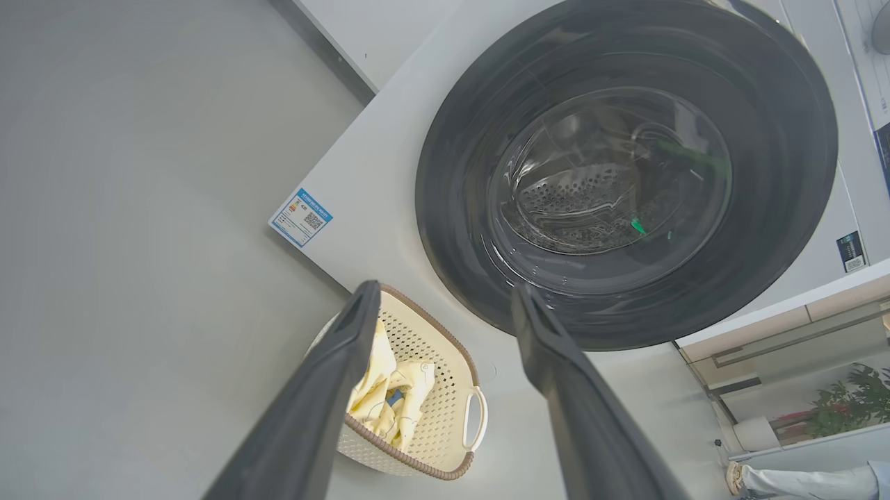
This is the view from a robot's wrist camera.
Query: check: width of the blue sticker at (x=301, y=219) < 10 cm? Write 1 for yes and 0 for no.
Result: 1
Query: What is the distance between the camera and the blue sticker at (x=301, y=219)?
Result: It's roughly 54.6 cm from the lens.
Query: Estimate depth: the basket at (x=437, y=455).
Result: The basket at (x=437, y=455) sits about 52.3 cm away.
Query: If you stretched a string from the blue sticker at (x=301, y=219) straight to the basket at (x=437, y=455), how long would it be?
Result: I get 42.4 cm.
